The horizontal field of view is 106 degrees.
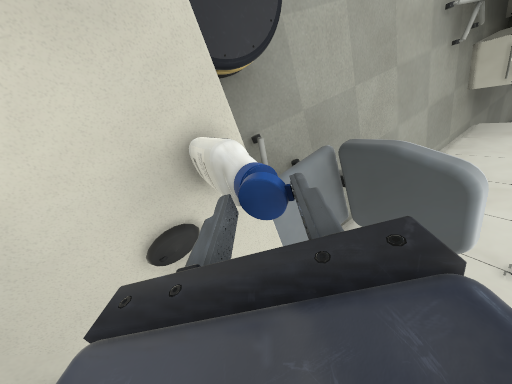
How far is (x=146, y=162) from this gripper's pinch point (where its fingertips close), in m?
0.236

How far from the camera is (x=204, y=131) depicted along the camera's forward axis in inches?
13.03

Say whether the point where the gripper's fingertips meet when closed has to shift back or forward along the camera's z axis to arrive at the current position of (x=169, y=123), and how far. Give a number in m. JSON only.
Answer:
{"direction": "forward", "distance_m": 0.148}

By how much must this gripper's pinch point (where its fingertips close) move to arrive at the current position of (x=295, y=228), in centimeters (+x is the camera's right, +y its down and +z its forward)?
(16.3, 15.3, 66.8)

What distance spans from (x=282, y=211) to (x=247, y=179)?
1.42 inches

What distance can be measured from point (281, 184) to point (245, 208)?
0.119 ft

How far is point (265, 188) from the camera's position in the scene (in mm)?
140

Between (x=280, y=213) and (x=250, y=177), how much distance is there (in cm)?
3.6

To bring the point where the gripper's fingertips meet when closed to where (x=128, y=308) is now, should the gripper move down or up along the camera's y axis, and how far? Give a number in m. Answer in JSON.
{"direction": "down", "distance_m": 0.038}

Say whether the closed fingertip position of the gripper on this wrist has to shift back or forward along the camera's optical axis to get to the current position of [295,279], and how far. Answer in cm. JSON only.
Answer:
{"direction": "back", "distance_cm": 10.1}

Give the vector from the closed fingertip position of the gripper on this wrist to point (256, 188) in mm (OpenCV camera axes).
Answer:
(-5, -5, -13)

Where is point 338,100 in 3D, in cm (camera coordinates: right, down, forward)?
(58.6, -65.0, 137.4)

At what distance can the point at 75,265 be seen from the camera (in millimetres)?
296

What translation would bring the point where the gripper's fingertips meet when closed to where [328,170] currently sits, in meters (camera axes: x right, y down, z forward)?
(0.304, -0.094, 0.669)

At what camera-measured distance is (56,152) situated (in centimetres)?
25.3

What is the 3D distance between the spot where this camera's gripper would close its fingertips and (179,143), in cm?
22.4

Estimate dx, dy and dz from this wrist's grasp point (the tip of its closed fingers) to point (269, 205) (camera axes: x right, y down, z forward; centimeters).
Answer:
(0.5, 0.8, -0.9)

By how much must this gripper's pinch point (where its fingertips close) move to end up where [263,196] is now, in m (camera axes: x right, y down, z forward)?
(0.000, 0.001, -0.011)

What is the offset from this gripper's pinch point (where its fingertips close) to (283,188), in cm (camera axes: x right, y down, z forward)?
(1.5, -0.5, -1.6)

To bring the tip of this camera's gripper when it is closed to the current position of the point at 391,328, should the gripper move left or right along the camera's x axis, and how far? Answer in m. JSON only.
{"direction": "right", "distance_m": 0.021}
